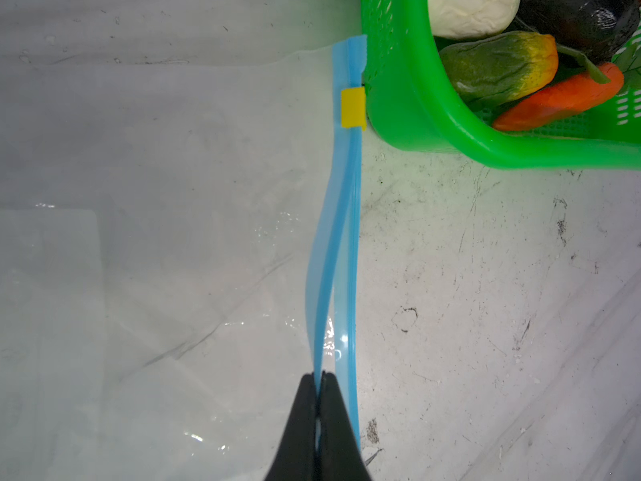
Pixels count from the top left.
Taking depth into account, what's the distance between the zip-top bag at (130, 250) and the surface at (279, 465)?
Around 147 mm.
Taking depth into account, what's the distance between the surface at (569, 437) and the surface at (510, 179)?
Around 269 mm.
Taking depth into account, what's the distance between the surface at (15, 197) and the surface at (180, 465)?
Around 169 mm.
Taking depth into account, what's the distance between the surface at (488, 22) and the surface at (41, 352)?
Around 353 mm.
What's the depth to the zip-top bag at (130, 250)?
158 mm.
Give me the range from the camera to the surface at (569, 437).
Somewhere near 293 mm.
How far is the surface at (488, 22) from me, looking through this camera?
It's roughly 204 mm from the lens.
